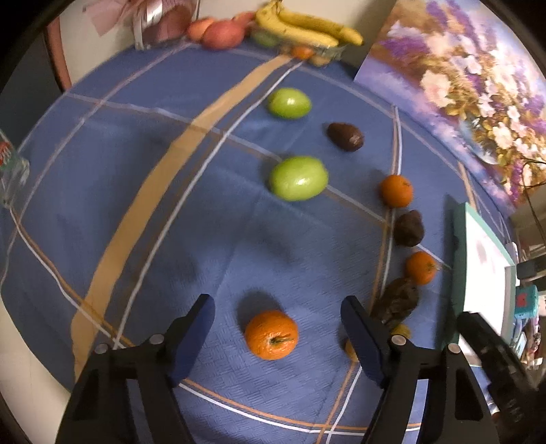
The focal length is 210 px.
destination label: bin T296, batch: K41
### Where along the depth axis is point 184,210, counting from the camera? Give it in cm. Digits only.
16.2

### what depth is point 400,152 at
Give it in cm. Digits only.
24.7

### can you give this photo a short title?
Fruit scattered on a blue striped cloth in front of a black gripper.

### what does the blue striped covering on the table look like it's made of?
It looks like woven fabric.

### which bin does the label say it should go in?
It should go in bin T296.

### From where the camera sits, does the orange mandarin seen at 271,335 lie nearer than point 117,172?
yes

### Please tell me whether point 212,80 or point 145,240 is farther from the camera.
point 212,80

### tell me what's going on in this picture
A black gripper is over a table with a dark blue striped cloth, with green, orange and dark brown fruit-like items spread across it, bananas and other fruit at the far edge, and a flowery patterned area on the right.

